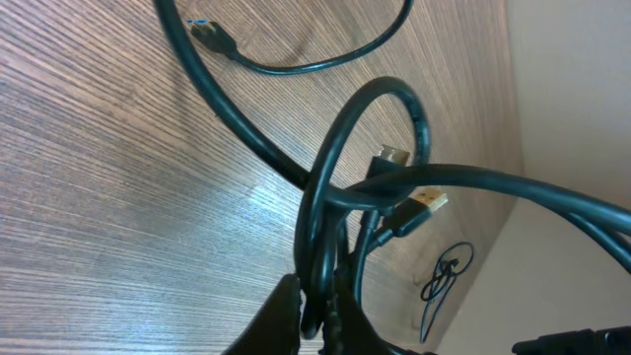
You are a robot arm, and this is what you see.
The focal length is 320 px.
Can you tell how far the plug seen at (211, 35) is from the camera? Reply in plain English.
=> The depth of the plug seen at (211, 35) is 17.9 centimetres.
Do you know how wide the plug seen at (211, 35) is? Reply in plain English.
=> The width across the plug seen at (211, 35) works out to 1.4 centimetres.
